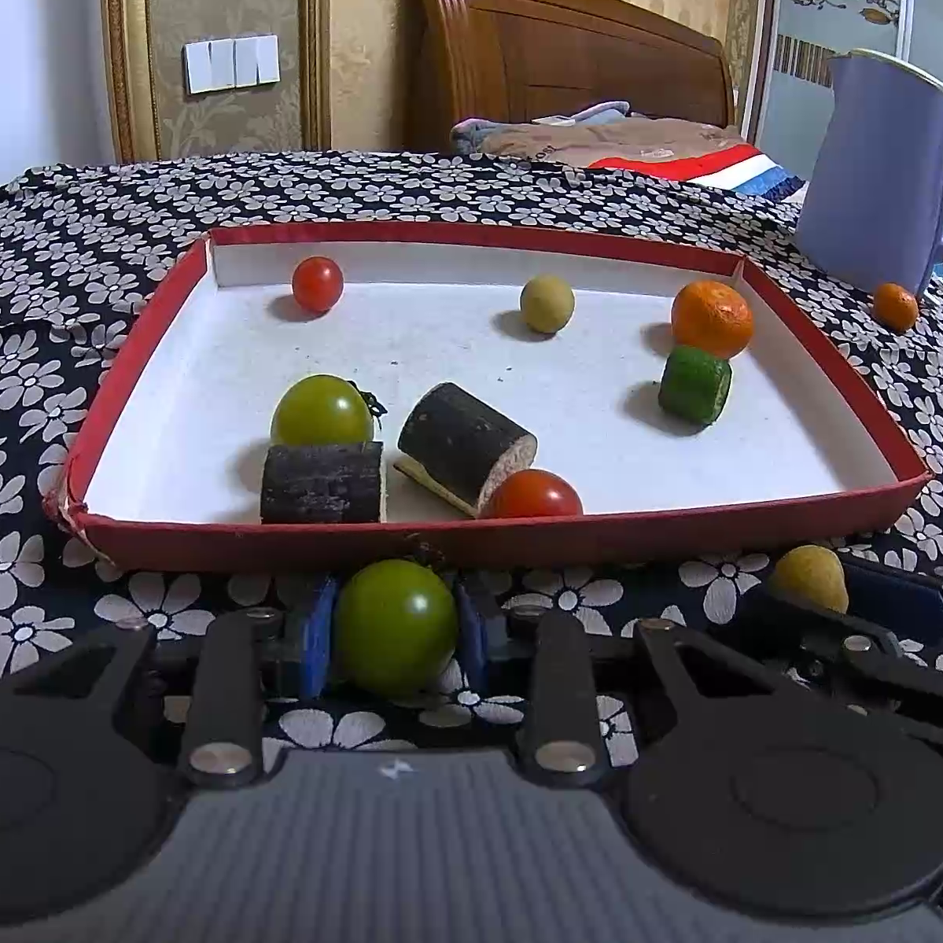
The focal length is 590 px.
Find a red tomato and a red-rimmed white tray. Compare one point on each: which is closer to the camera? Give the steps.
Red tomato: at (314, 281), depth ≈ 27.4 cm
Red-rimmed white tray: at (804, 454), depth ≈ 22.1 cm
Depths: 22.1 < 27.4
Closer: red-rimmed white tray
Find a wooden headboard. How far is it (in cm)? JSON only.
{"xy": [507, 42], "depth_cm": 109.5}
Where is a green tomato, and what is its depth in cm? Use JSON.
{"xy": [393, 614], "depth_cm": 12.9}
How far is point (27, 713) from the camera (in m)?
0.061
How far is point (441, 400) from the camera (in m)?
0.186
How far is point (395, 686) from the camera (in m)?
0.129
